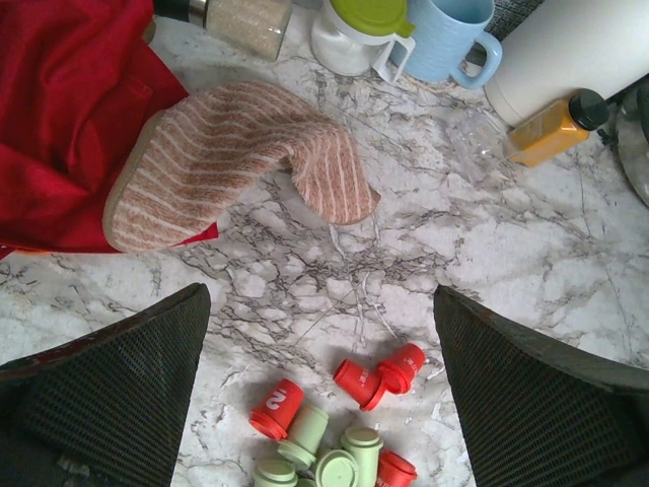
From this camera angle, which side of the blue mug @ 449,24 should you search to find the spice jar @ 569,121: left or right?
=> right
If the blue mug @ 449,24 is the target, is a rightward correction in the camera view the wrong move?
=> no
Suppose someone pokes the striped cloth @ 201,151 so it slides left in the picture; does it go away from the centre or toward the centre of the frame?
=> away from the centre
